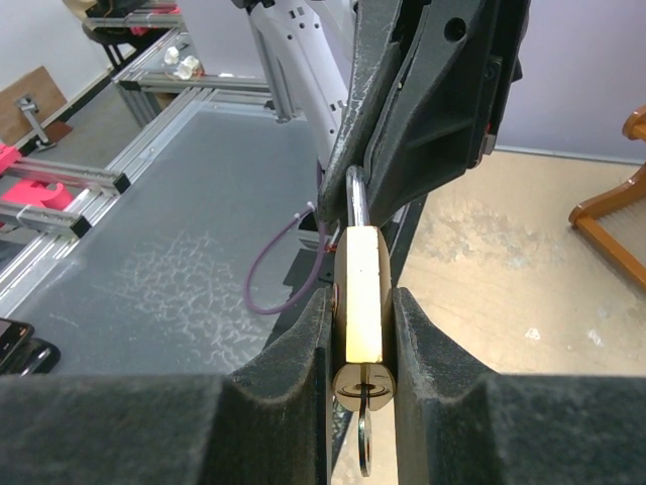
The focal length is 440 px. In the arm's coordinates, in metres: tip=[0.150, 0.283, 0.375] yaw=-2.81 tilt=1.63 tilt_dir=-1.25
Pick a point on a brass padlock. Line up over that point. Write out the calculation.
Brass padlock: at (360, 294)
Spot straight below the gripper: (365, 294)
Offset right in the picture ~ 0.001 m
Offset up in the picture ~ -0.017 m
Picture right, in the arm's axes = (cos(yaw), sin(yaw)) = (cos(-2.81), sin(-2.81)) = (-0.946, -0.326)
Picture up, in the arm's axes = (-sin(yaw), cos(yaw)) = (0.326, -0.946)
Move = offset right * picture right + offset up * picture up = 0.001 * (-0.946, -0.326) + (-0.017) * (0.326, -0.946) = (-0.006, 0.016) m
New position = tip + move = (0.150, 0.283) + (-0.006, 0.016) = (0.144, 0.299) m
Distance to move = sqrt((-0.006)**2 + 0.016**2) = 0.017 m
Already lined up (within 0.02 m)? 0.017 < 0.02, so yes
